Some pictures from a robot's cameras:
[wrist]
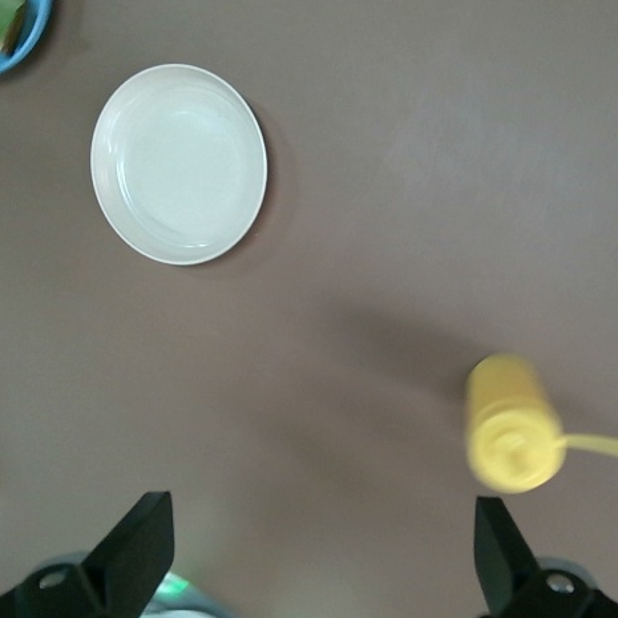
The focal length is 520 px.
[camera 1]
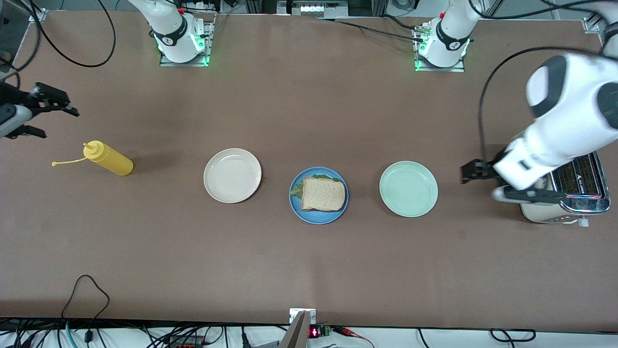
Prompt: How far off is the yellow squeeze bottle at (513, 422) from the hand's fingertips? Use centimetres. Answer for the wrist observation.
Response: 22.6

